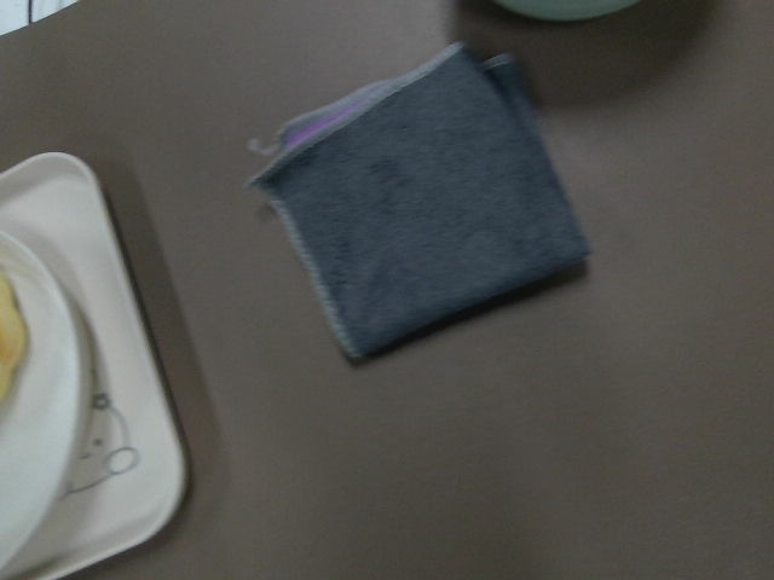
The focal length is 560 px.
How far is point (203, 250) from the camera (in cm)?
30.7
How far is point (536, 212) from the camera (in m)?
0.26
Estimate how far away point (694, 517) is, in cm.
24.0
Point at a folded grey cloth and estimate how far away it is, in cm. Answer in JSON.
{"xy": [429, 199], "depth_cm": 27.8}
